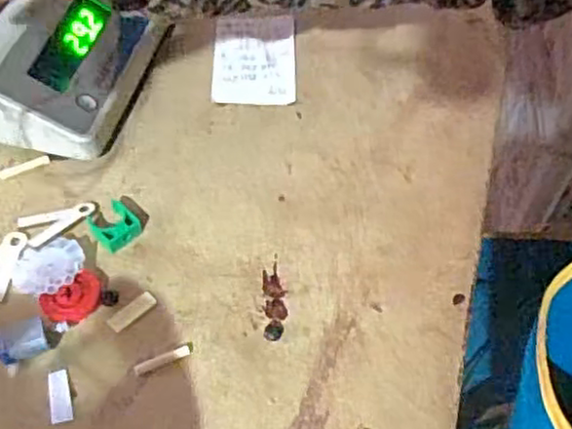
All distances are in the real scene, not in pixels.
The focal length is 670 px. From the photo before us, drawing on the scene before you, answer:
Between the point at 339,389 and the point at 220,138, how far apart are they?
191 mm

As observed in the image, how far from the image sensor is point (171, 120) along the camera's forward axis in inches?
17.94

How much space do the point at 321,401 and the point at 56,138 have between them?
225 millimetres

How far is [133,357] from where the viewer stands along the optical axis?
35.6 cm

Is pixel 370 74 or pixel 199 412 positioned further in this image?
pixel 370 74

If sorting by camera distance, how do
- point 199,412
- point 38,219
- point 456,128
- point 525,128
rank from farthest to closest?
point 525,128 → point 456,128 → point 38,219 → point 199,412

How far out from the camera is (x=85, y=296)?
372 millimetres

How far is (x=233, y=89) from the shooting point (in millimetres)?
472

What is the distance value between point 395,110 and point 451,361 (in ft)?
0.62

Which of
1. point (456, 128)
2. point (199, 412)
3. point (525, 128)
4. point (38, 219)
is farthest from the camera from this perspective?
point (525, 128)

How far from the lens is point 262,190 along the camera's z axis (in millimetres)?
425

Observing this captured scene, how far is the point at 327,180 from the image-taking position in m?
0.43

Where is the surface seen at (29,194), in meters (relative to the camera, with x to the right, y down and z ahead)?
(-0.161, -0.013, 0.419)

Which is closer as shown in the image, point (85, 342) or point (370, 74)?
point (85, 342)

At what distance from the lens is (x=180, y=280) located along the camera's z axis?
1.274 feet

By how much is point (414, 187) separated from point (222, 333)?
0.16m

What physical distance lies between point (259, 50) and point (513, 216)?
424 mm

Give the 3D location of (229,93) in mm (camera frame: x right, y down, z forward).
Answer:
(-40, -85, 470)

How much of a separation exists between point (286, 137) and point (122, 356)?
0.599ft

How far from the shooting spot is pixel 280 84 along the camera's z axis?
1.564ft

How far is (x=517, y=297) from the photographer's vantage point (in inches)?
19.97

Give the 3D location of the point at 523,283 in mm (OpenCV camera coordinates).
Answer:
(181, 52, 511)

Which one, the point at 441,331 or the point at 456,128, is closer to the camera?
the point at 441,331
